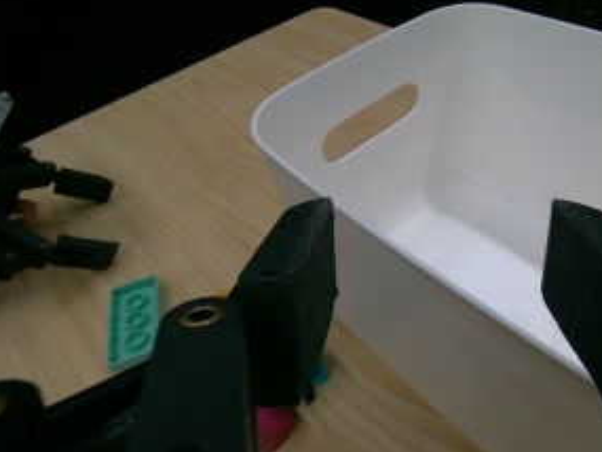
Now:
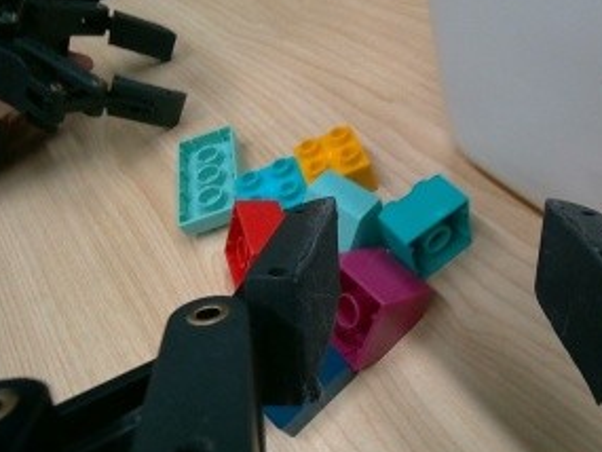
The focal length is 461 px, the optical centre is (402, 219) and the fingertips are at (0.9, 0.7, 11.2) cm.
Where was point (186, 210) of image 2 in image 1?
[115, 351]
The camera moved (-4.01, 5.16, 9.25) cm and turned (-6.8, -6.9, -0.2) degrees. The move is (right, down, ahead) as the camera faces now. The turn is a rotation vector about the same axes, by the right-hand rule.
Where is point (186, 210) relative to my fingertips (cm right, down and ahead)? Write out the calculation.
Match in image 1: (115, 351)
Lens distortion: small
Without the rotation = (115, 351) rotated by (6.8, 6.9, 0.2) degrees = (193, 286)
Disparity in y = 286 - 210 = 76 px
Pixels from centre = 286 - 219 = 67 px
Depth = (focal length * move down - pixels from centre * move ahead) / disparity = (461 * 5.16 - 67 * 9.25) / 76 = (2378.76 - 619.75) / 76 = 1759.01 / 76 = 23.1 cm
Right of the camera = (x - centre x) * depth / focal length = (186 - 402) * 23.1 / 461 = -10.8 cm
Down from the camera = (y - centre y) * depth / focal length = (210 - 219) * 23.1 / 461 = -0.5 cm
From the fingertips = (right, down, depth) - fingertips = (-10.8, -0.5, 23.1) - (0.9, 0.7, 11.2) = (-11.7, -1.2, 11.9) cm
Would the fingertips close on that exact spot? no
